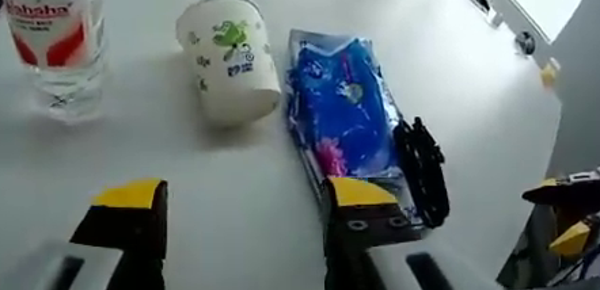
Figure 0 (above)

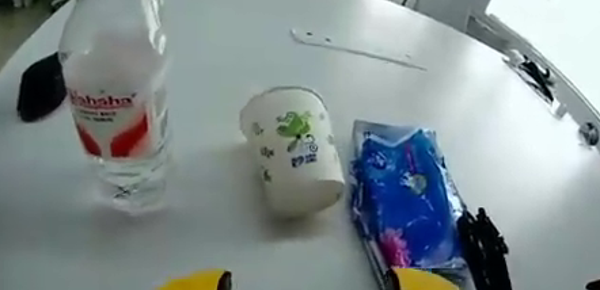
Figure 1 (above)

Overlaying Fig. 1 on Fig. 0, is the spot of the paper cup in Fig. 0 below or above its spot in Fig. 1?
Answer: above
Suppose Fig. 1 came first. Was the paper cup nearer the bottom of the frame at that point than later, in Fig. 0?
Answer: yes
